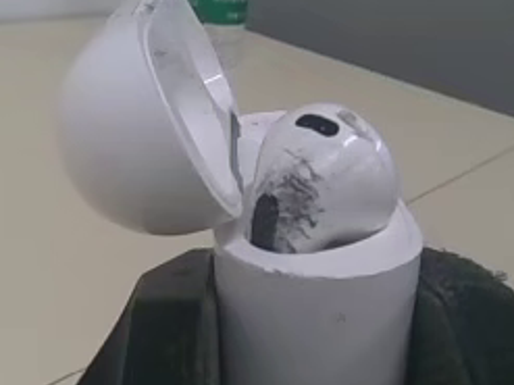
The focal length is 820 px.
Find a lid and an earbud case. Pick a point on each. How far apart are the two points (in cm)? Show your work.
Lid: pixel (127, 113), depth ≈ 7.3 cm
Earbud case: pixel (311, 373), depth ≈ 7.7 cm
Difference across the image ≈ 2.9 cm
Depth difference = 7.7 − 7.3 = 0.4 cm
Distance = √(difference across the image² + depth difference²) = √(2.9² + 0.4²) = 2.9 cm
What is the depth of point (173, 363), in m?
0.069
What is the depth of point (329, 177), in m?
0.075
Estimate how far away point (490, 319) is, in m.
0.073
